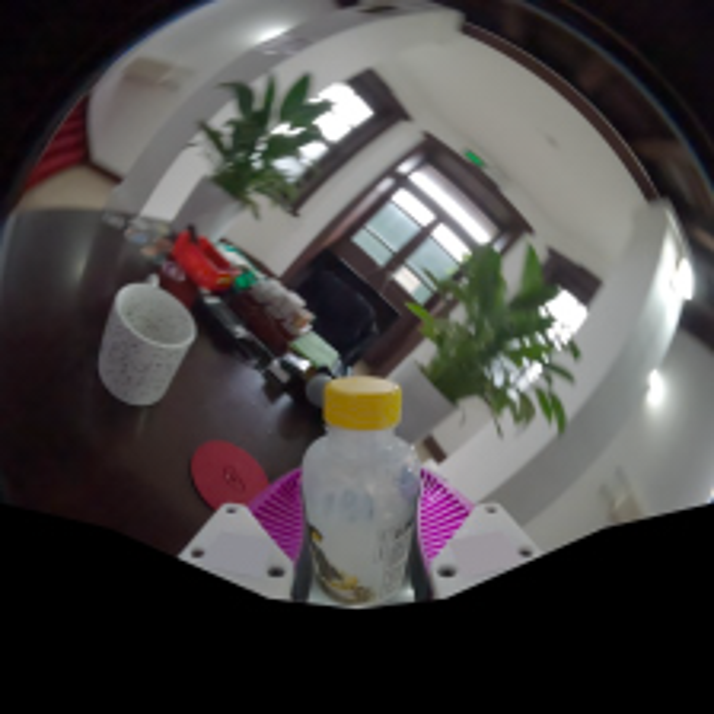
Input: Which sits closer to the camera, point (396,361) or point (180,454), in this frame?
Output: point (180,454)
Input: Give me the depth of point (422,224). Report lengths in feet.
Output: 11.0 ft
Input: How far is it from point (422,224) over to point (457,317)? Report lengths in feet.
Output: 4.3 ft
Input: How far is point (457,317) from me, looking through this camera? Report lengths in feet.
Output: 11.0 ft
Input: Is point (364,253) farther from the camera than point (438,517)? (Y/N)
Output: Y
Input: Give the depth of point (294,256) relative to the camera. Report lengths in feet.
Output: 10.9 ft
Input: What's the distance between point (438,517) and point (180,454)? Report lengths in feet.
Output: 0.7 ft
